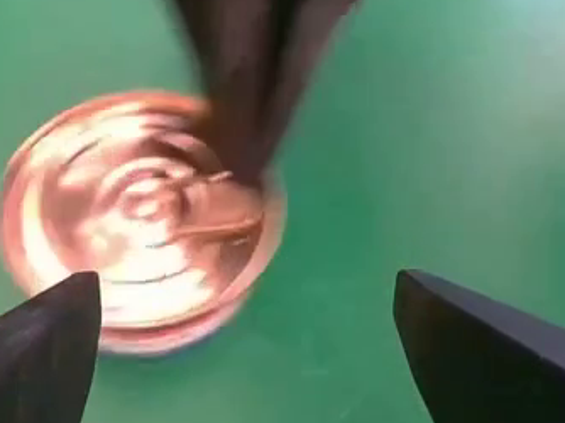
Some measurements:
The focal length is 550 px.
Question: Operator question: is the can on the right of the gripper?
Answer: No.

Question: How far should the end effector advance along its axis to be level with the can?
Answer: 0.078m.

